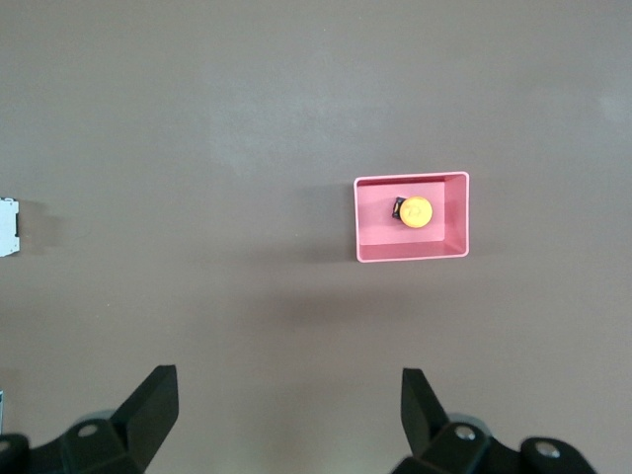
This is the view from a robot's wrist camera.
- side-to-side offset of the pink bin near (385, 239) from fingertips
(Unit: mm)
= 112 to the right
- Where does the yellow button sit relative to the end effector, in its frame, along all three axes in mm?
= 133 to the right; 57 up; 312 forward
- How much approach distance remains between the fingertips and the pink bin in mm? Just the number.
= 396
